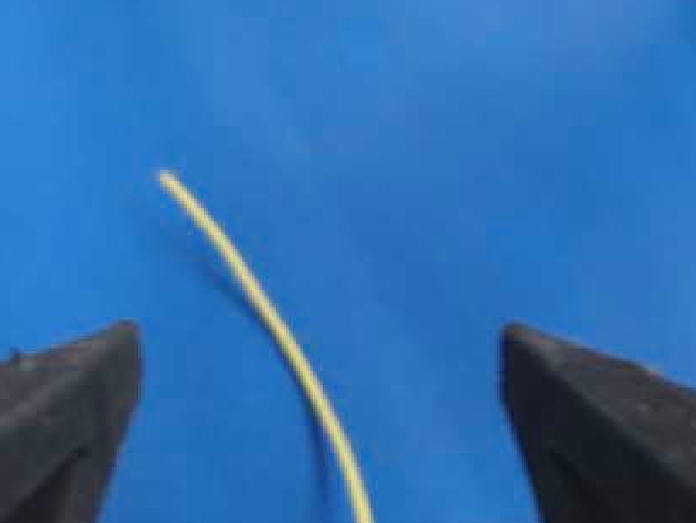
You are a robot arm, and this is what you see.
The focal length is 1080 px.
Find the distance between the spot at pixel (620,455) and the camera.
10.3 cm

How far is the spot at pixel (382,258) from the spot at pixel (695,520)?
17.4 cm

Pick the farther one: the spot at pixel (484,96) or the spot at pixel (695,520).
the spot at pixel (484,96)

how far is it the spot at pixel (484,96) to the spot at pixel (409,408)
9.4 cm

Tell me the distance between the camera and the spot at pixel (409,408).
23.7 cm

